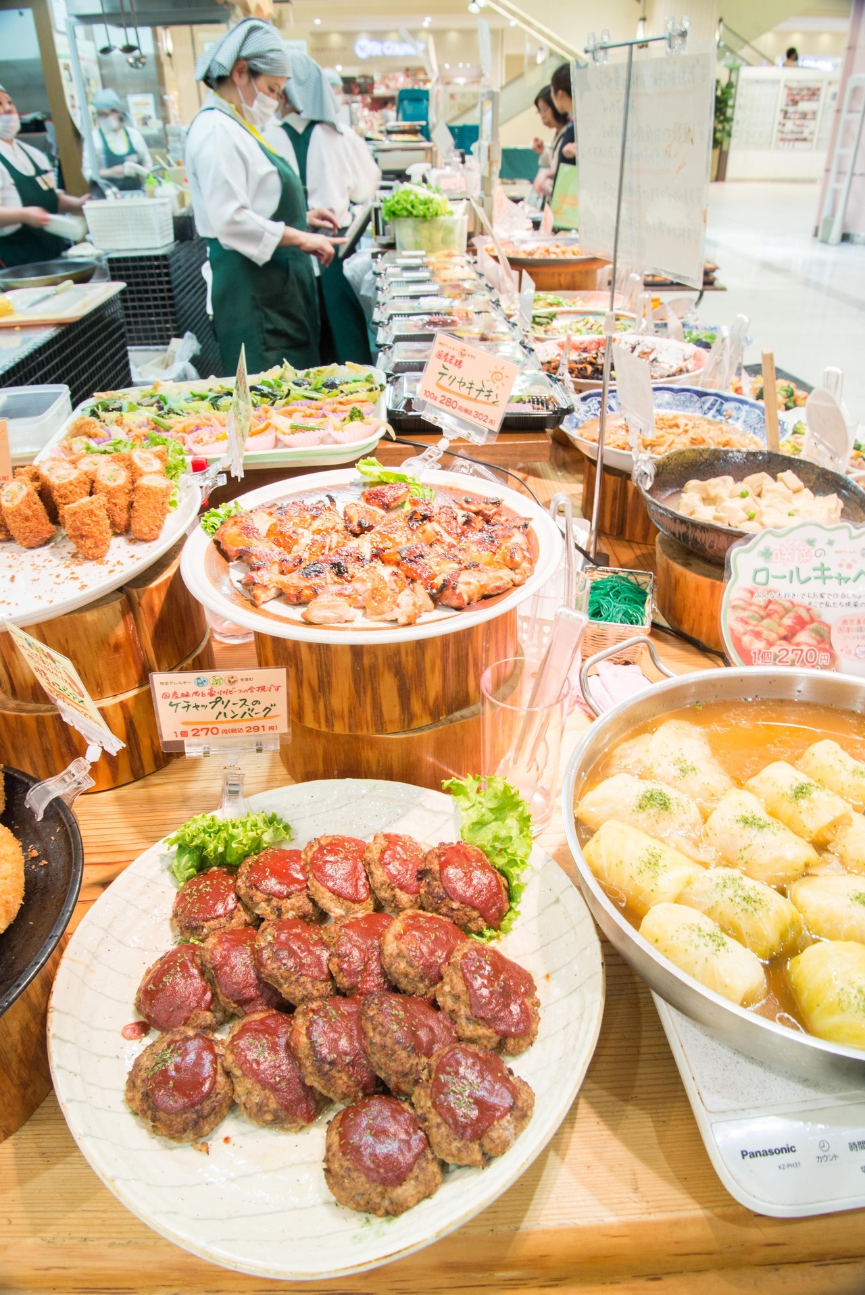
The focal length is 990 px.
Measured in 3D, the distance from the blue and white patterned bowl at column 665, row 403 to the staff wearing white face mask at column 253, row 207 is 1.65 meters.
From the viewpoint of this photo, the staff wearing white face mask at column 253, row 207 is 2.87 meters away.
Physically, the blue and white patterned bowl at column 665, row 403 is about 0.36 meters in length.
